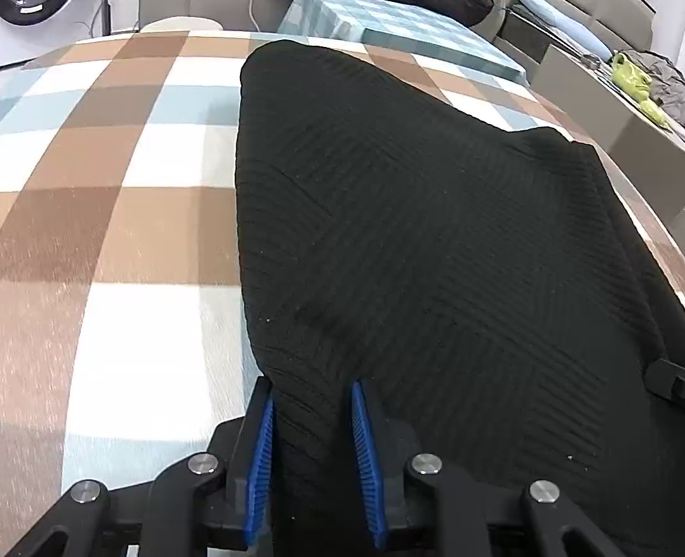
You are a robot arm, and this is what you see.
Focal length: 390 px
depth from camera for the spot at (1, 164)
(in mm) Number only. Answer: 181
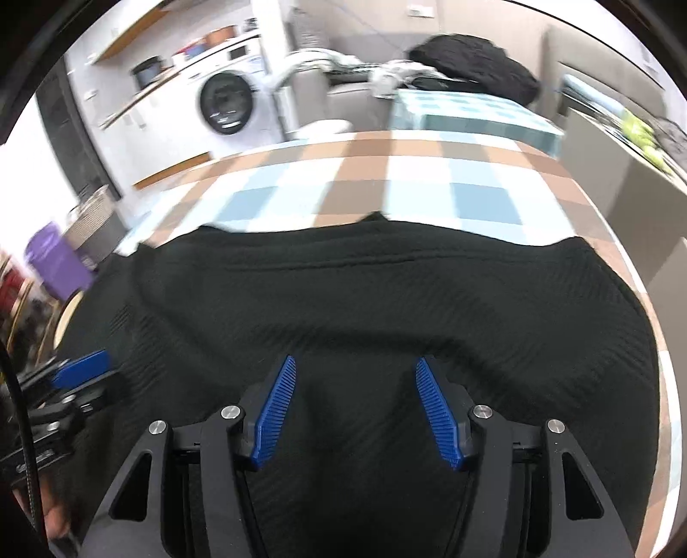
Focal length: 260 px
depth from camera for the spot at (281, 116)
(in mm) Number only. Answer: 1477
